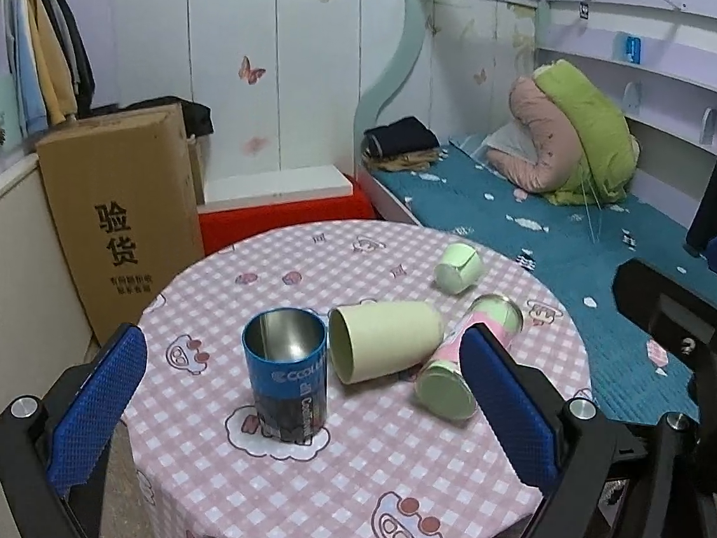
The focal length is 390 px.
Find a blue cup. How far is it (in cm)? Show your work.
Location: (286, 341)
Edge pixels: (248, 376), (327, 376)
Span in the image = 327 - 248 = 79 px
Real span ≈ 6.2 cm
Depth = focal length · real span / span in the image = 390 · 6.2 / 79 = 30.6 cm
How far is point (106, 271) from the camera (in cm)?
121.3
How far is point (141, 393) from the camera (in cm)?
37.0
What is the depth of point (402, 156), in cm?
174.0
